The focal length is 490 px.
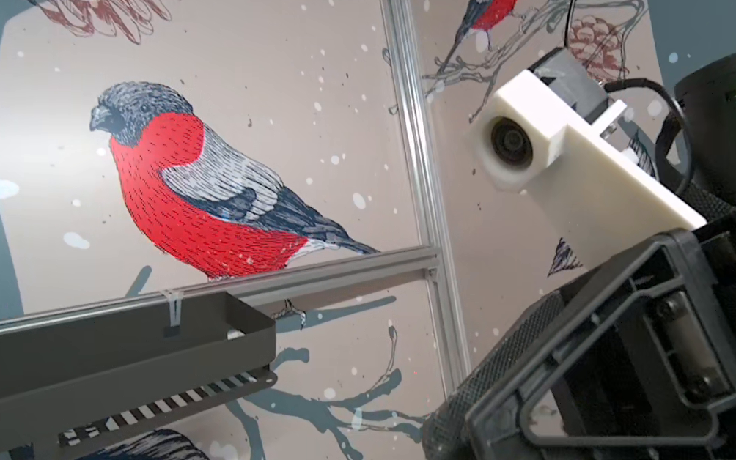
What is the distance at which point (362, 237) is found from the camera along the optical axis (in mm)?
810

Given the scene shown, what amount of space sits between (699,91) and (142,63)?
0.62 meters

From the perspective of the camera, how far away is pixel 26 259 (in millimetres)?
537

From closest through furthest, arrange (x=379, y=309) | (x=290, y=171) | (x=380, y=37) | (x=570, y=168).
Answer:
(x=570, y=168) < (x=290, y=171) < (x=379, y=309) < (x=380, y=37)

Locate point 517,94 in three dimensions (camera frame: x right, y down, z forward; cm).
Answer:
(5.5, -4.6, 17.6)

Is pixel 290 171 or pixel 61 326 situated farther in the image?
pixel 290 171

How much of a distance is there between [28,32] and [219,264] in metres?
0.30

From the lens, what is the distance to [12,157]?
0.55m

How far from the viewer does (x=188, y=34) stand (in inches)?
26.91

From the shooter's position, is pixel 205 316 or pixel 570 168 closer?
pixel 570 168

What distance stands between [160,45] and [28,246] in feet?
0.90

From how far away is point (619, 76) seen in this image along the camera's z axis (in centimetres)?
61.3

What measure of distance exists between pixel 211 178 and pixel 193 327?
0.636ft

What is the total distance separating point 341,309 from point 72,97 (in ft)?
1.37

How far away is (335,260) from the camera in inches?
30.33

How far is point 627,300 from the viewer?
0.13m

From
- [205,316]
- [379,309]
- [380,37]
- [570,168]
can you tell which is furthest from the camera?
[380,37]

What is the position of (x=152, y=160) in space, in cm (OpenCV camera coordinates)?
(-25.4, -7.7, 63.2)

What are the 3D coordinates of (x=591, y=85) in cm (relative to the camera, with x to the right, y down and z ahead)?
(8.6, -5.2, 18.5)

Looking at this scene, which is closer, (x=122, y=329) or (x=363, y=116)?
(x=122, y=329)

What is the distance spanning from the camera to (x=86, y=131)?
592mm

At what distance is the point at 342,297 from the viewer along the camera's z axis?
2.527ft

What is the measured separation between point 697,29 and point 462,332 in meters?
0.55
